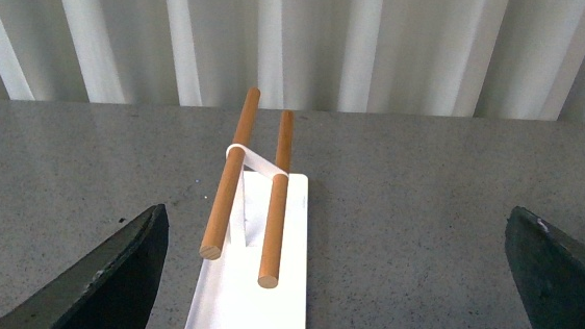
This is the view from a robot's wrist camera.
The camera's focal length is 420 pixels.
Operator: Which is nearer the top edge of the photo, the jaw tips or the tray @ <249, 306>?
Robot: The jaw tips
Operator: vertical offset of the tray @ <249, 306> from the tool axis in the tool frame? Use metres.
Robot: 0.26 m down
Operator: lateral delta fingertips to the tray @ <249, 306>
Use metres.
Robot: 0.05 m left
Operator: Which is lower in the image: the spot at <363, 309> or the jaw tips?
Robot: The spot at <363, 309>
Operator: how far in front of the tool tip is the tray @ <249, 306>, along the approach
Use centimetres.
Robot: About 18 cm
